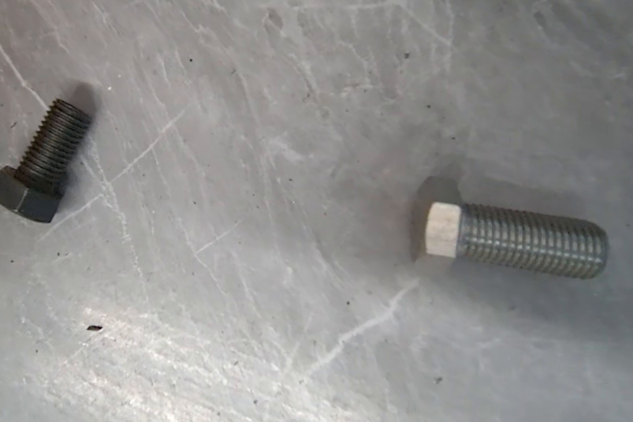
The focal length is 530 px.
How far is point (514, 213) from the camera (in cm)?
15.3
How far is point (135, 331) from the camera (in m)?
0.196
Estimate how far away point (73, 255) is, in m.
0.205
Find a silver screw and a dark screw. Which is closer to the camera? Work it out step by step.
Silver screw: pixel (493, 235), depth ≈ 14.8 cm
Dark screw: pixel (31, 185), depth ≈ 18.9 cm
Compare the depths: 14.8 < 18.9
Answer: silver screw
